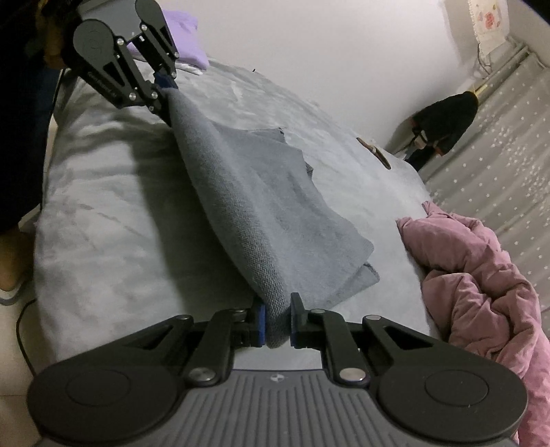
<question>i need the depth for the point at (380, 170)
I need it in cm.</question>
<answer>I'd say 88.0 cm.</answer>
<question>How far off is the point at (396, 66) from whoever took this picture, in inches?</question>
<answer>It's 57.4 in away.</answer>
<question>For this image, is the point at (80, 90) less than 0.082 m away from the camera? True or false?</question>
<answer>false</answer>
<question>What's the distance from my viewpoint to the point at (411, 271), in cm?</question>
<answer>The point at (411, 271) sits about 48.8 cm away.</answer>
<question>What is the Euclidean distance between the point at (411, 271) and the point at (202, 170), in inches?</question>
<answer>Just about 19.0 in.</answer>
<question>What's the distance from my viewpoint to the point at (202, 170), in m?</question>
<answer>About 0.158 m.</answer>
